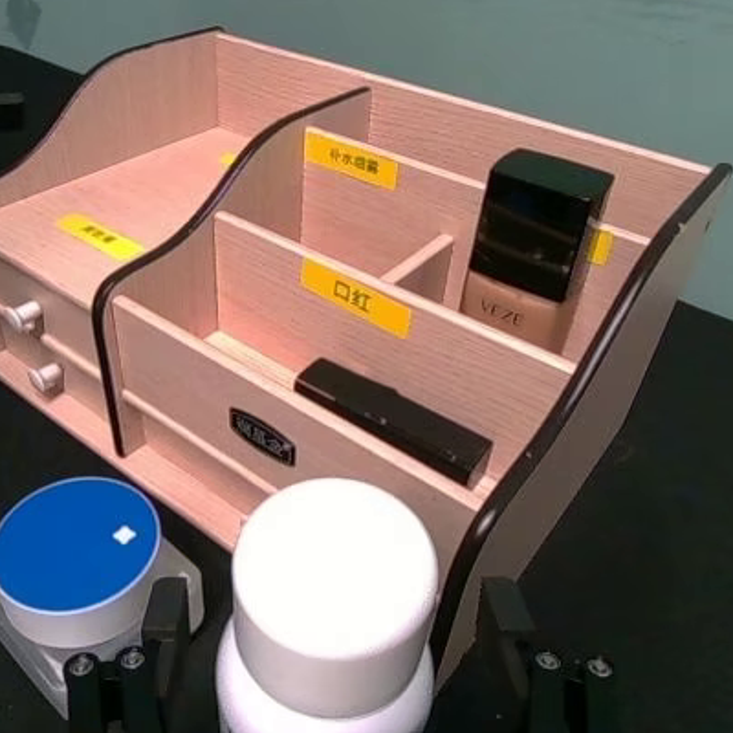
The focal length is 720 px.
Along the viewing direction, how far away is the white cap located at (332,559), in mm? 123 millimeters
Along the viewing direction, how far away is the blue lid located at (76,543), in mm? 228 millimeters
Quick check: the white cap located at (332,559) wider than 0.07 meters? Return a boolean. false
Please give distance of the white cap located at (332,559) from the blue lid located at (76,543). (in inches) 5 inches
